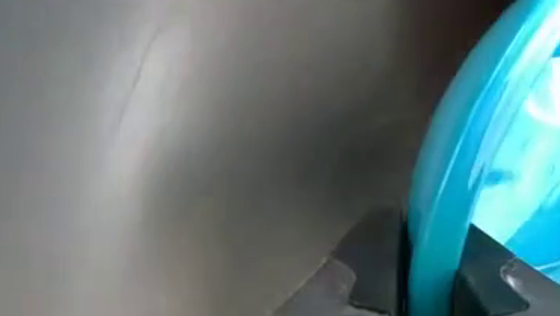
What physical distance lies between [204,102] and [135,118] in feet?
0.098

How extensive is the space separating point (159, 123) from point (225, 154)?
0.031m

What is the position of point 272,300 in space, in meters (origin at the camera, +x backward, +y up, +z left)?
(-0.232, -0.065, 0.002)

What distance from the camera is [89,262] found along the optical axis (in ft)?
0.727

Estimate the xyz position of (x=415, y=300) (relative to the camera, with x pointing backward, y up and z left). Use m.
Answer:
(-0.074, -0.022, -0.021)

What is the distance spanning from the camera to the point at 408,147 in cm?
24.1

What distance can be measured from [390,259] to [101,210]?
0.174 m

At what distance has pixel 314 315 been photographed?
6.0 cm

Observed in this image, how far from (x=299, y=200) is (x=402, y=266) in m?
0.159

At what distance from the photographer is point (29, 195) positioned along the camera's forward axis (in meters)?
0.218

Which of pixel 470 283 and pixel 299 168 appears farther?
pixel 299 168

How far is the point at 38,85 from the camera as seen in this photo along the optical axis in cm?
21.9

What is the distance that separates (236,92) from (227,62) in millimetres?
14

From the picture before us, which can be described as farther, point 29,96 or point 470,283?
point 29,96

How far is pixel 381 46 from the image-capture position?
9.39 inches

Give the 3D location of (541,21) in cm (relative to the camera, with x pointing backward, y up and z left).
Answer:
(-7.0, 2.1, -4.1)

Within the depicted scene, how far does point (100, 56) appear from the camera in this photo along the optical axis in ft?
0.727

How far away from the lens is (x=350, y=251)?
0.077m

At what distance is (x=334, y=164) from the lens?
9.26 inches

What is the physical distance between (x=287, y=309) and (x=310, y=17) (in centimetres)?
19.3
